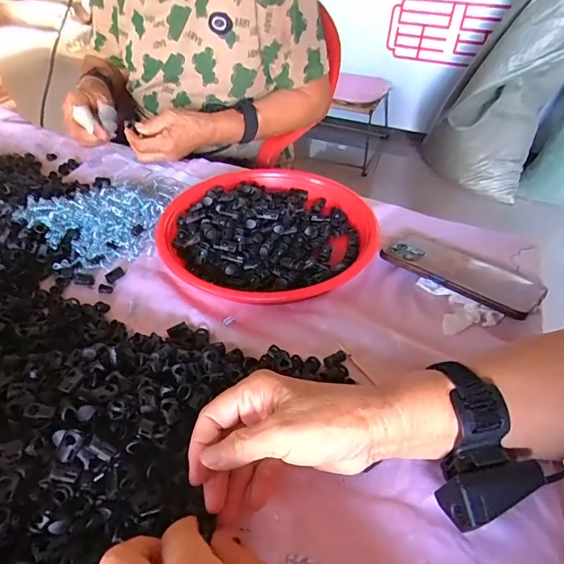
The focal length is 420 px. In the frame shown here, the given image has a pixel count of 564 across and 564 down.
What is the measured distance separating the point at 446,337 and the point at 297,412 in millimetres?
209

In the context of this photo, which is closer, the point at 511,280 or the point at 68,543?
the point at 68,543

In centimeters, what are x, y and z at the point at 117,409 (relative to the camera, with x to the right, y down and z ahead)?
(-11.9, 9.2, 29.6)

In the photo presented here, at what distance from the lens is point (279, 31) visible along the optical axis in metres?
0.66

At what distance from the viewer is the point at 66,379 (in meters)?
0.31

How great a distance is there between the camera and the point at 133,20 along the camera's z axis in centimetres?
72.5

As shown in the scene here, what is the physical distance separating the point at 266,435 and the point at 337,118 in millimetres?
1897

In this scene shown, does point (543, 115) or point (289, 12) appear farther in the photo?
point (543, 115)

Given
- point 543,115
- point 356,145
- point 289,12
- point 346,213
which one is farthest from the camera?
point 356,145

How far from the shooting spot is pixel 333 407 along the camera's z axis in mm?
253

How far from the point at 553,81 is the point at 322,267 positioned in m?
1.40

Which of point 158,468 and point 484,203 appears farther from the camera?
point 484,203

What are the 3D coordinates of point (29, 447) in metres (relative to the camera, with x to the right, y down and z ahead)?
(-0.164, 0.108, 0.265)

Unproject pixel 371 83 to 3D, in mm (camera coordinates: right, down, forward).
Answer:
(370, -818, 1761)

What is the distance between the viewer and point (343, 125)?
196.8 centimetres

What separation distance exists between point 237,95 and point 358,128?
1.38 m

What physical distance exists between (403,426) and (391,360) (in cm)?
12.1

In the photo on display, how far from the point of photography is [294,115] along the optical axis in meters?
0.73

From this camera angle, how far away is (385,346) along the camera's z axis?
0.39m

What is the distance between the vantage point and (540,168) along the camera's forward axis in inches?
56.78

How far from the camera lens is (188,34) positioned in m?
0.68

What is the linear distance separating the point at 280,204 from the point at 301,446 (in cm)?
33.6

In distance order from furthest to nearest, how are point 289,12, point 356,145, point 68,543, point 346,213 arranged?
point 356,145, point 289,12, point 346,213, point 68,543
